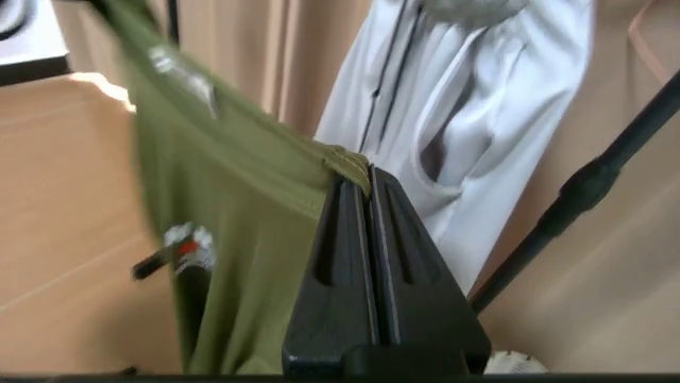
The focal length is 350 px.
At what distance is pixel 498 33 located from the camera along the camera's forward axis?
25.0cm

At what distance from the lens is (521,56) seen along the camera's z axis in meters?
0.228

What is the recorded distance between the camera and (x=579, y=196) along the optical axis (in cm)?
33.6

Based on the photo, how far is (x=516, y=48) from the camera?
231 millimetres

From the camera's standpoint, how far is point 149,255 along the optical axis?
0.992m

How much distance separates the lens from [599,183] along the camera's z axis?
322 millimetres

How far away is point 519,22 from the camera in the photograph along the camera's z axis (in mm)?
231

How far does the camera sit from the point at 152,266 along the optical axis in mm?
962

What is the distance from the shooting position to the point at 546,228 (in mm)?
377
